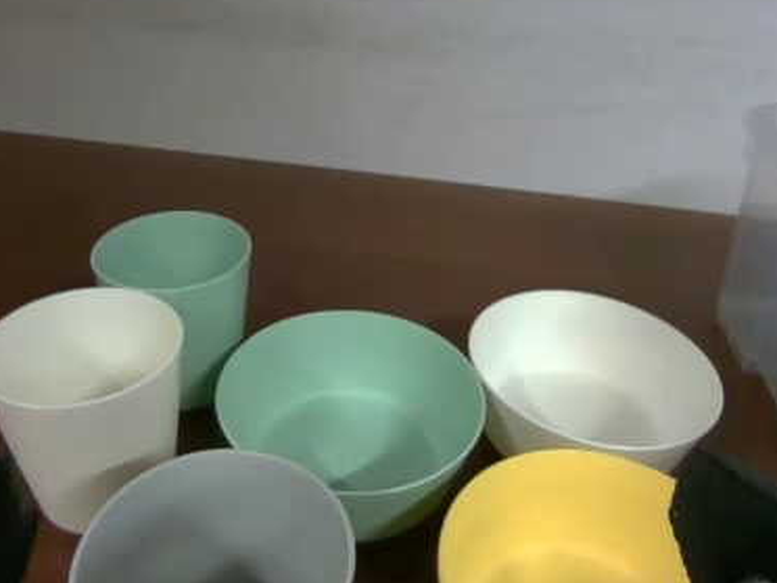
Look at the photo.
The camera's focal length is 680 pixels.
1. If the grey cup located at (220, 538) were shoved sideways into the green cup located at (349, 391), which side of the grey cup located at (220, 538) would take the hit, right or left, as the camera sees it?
right
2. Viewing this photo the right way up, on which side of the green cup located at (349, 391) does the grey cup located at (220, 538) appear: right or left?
left
